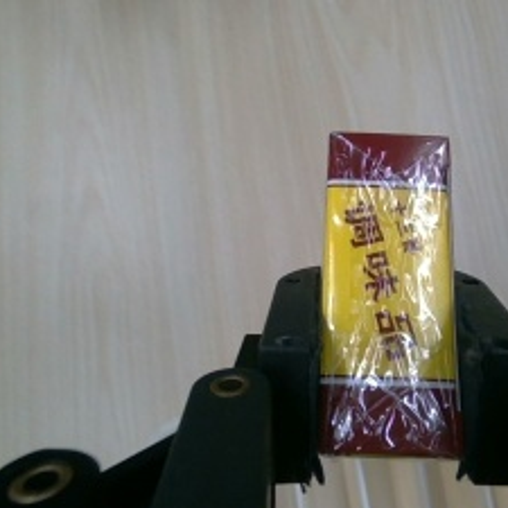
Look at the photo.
Prompt: Find the true width of the small packet. Use cm. Return JSON.
Response: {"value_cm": 2.4}

Prompt: What's the biggest dimension of the small packet? Use cm. Return JSON.
Response: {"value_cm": 5.9}

Prompt: distance camera the small packet
Use cm. Return JSON.
Response: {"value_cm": 8.5}

